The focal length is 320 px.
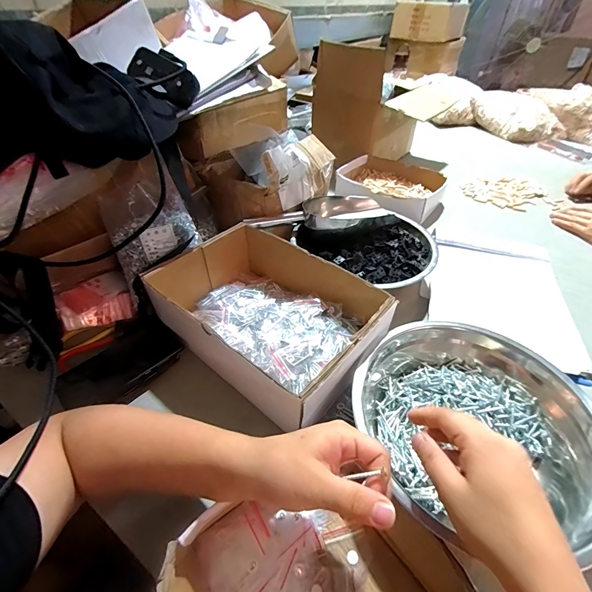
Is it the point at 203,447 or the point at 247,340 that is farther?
the point at 247,340

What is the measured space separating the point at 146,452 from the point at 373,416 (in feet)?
0.80

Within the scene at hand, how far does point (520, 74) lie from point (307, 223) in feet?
7.34

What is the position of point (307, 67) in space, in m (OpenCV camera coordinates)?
(0.043, -0.838, 1.168)

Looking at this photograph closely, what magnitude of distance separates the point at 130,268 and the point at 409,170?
703mm

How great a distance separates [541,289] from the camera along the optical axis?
560mm

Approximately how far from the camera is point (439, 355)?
460mm

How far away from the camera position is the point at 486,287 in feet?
1.85

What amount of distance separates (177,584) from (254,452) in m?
0.12

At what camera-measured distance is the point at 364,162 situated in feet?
2.77

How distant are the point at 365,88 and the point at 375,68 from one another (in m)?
0.05

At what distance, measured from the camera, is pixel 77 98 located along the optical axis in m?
0.35

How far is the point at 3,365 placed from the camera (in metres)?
0.43

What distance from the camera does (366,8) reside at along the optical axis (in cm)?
124.3

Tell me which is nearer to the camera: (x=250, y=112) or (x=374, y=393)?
(x=374, y=393)

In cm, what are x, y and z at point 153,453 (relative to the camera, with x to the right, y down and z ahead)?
(-12.2, 13.5, 27.2)

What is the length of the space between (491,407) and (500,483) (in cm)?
20.0

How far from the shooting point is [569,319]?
1.662 ft

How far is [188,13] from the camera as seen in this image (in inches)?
26.21

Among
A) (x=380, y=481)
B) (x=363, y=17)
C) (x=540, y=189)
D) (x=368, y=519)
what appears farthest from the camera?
(x=363, y=17)

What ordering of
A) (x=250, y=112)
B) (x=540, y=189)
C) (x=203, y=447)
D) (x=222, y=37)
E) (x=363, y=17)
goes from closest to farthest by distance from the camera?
(x=203, y=447), (x=222, y=37), (x=250, y=112), (x=540, y=189), (x=363, y=17)

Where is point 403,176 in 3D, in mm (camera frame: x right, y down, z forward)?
(283, -314, 837)

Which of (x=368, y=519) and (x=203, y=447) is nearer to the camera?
(x=368, y=519)
